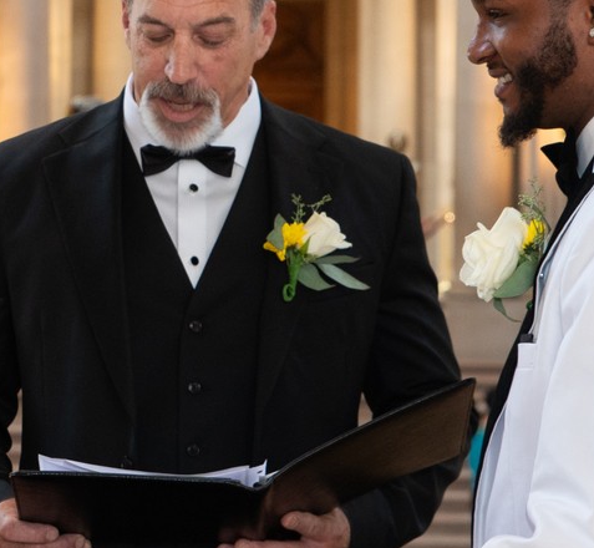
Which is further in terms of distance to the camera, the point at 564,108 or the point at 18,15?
the point at 18,15

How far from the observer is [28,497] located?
8.28 feet

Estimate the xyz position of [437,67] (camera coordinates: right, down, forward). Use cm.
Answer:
(143, -209, 1694)

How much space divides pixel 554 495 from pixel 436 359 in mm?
1003

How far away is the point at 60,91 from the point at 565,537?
13.9 m

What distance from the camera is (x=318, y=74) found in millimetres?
19757

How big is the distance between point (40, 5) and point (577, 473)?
13.0 m

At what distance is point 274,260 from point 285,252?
0.35ft

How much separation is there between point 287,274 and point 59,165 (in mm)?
509

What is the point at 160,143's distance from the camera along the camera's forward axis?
10.5 ft

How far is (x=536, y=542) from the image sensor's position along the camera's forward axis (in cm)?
219

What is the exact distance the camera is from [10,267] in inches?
124

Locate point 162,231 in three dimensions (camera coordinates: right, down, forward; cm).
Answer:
(-26, -8, 319)

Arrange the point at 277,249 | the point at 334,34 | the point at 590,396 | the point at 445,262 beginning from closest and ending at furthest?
the point at 590,396 → the point at 277,249 → the point at 445,262 → the point at 334,34

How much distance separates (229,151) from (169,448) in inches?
23.5

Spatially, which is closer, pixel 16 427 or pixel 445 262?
pixel 16 427

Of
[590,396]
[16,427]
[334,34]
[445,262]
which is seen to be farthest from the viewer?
[334,34]

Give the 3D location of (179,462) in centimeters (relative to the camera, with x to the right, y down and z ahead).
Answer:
(-22, 35, 304)

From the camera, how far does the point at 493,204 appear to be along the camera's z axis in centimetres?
1471

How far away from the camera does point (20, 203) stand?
10.5 feet

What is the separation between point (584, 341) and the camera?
218cm

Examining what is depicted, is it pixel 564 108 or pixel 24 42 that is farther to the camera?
pixel 24 42

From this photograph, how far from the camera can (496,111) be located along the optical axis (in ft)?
46.9
